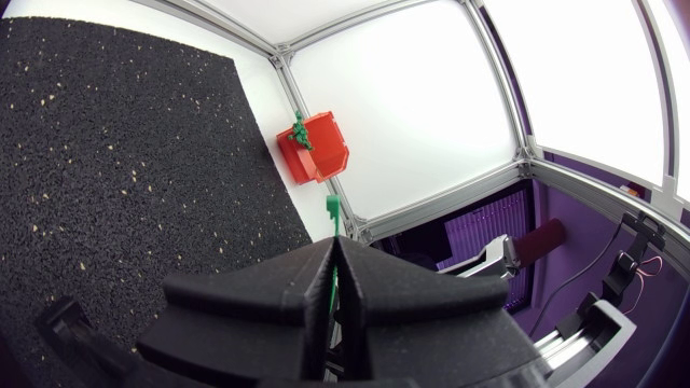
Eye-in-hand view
What's the 3D distance the surface at (290, 70) to the surface at (258, 82)? Roughly is fine.
~265 millimeters.

Verify: the surface at (290, 70) has smaller depth from the camera than the surface at (258, 82). True or false?
False.

How do the surface at (495, 148) and the surface at (228, 168) compare, which is closer to the camera?
The surface at (228, 168).

Distance of the surface at (378, 224) from the lens? Roughly is fine.
~873 millimeters.

